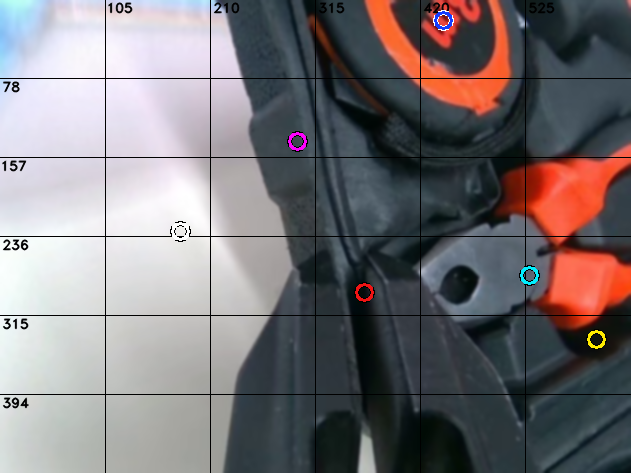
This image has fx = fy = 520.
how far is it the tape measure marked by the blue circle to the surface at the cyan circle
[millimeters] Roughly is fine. 59
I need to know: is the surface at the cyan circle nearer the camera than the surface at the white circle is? yes
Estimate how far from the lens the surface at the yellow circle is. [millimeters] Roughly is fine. 132
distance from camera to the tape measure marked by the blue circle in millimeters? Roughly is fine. 106
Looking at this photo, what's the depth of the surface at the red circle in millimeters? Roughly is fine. 89
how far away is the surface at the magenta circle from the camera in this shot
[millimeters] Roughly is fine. 94
